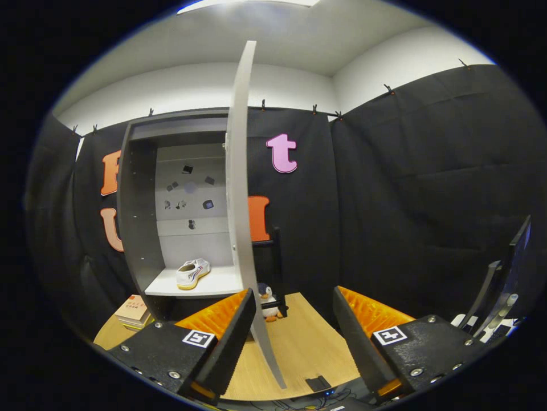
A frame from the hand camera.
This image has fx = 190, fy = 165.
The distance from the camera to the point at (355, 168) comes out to 1085 mm.
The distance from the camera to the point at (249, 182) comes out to 1108 mm.
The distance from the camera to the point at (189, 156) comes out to 745 mm.
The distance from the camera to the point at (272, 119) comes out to 1158 mm.
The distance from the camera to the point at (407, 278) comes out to 707 mm.
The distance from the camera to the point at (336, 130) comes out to 1224 mm.
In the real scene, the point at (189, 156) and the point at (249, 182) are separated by 440 mm, point to point.
